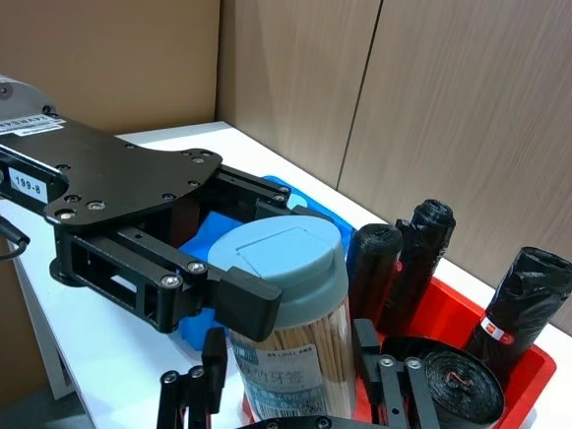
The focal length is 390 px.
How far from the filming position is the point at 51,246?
1.587ft

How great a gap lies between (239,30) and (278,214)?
739 mm

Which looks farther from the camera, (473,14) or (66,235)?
(473,14)

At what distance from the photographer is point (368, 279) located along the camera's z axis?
0.313 metres

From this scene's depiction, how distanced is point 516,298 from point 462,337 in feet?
0.351

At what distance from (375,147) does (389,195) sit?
0.081m

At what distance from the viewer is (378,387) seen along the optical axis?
135 millimetres

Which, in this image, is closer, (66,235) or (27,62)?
(66,235)

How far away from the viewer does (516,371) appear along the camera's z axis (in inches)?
14.27

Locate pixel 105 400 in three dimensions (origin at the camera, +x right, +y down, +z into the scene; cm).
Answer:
(-15.6, 16.1, 32.9)

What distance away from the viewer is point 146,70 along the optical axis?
76.6 cm

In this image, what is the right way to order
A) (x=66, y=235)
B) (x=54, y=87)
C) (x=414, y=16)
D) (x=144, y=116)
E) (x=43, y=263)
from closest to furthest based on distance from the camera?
(x=66, y=235) < (x=43, y=263) < (x=414, y=16) < (x=54, y=87) < (x=144, y=116)

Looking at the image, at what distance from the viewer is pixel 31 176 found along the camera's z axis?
0.147 meters

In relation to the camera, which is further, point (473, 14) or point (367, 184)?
point (367, 184)

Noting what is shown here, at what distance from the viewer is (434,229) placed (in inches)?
14.28

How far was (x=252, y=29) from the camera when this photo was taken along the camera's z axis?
0.765 m

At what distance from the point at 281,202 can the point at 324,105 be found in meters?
0.551

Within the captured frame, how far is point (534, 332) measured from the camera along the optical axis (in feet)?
1.062

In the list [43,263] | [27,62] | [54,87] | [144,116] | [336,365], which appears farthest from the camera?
[144,116]

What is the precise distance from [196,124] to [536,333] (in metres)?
0.783

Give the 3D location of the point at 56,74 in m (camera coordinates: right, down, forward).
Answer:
(-0.399, -0.244, 0.664)

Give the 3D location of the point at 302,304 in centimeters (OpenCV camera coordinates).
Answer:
(0.5, 2.9, 12.6)

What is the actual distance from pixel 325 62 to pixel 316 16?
0.076 m
